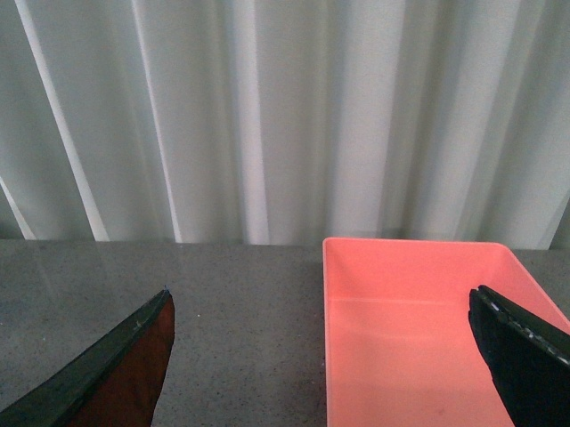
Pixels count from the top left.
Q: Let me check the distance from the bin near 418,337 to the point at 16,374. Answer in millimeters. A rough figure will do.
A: About 499 mm
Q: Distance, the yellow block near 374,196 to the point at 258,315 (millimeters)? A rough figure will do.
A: No yellow block in view
